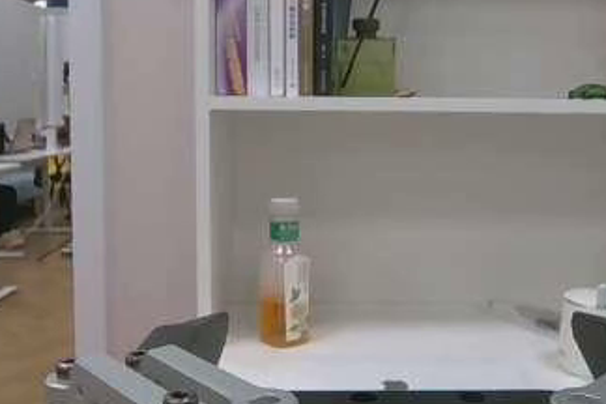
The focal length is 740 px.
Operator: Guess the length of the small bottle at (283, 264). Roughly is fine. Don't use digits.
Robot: Twenty centimetres.
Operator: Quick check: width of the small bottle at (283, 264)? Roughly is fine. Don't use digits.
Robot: Six centimetres.
